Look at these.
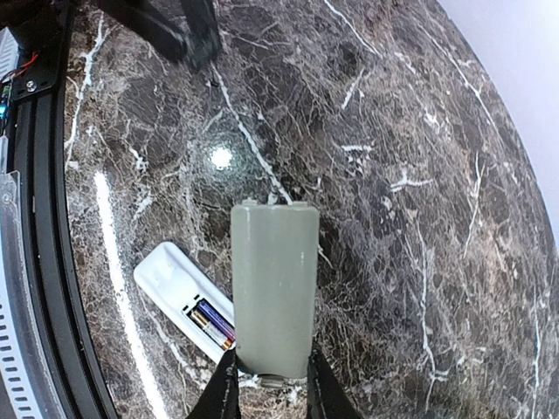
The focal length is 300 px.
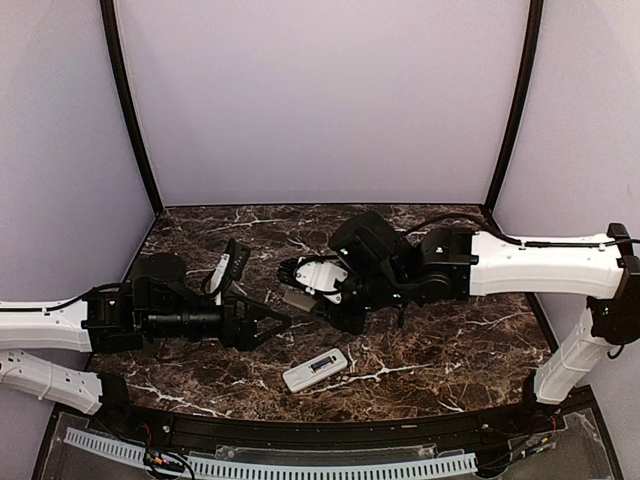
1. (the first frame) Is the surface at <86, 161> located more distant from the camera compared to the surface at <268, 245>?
Yes.
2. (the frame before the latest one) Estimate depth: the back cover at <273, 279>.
About 8.1 cm.
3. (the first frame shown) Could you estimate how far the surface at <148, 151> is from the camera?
About 28.0 cm.
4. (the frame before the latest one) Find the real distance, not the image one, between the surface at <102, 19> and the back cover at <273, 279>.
About 43.3 cm.
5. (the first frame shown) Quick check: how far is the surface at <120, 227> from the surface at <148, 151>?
About 8.1 cm.
